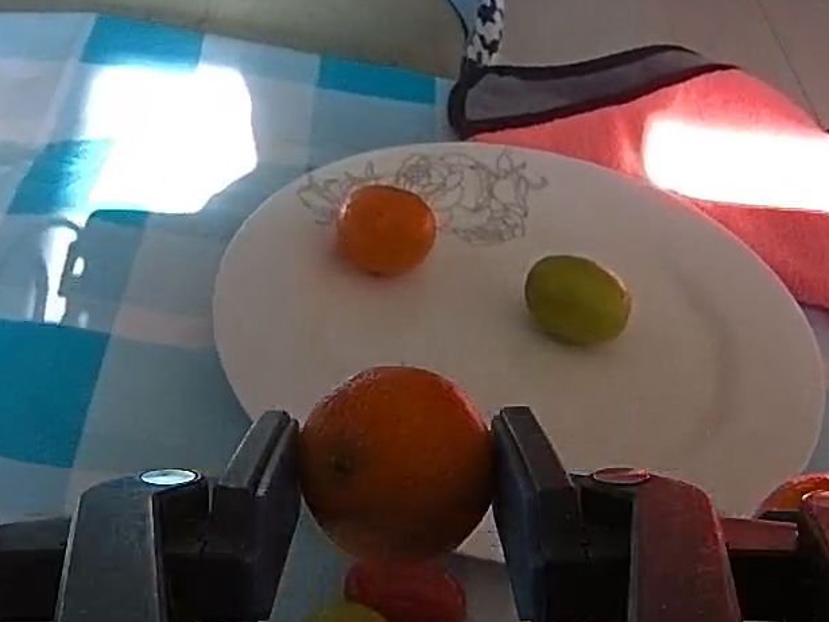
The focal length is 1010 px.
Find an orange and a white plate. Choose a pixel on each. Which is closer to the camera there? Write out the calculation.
Orange: at (390, 455), depth ≈ 13.7 cm
White plate: at (705, 394), depth ≈ 32.0 cm
Depths: 13.7 < 32.0
Answer: orange
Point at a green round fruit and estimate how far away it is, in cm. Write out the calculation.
Pixel: (577, 304)
Opposite edges: (526, 284), (629, 318)
Size in pixels = sqrt((629 - 526)^2 + (318 - 284)^2) = 108 px
True size ≈ 3.6 cm
Distance = focal length * true size / size in pixels = 1010 * 3.6 / 108 = 33.7 cm
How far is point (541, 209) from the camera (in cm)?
39.6
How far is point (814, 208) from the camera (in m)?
0.393
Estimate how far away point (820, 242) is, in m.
0.377
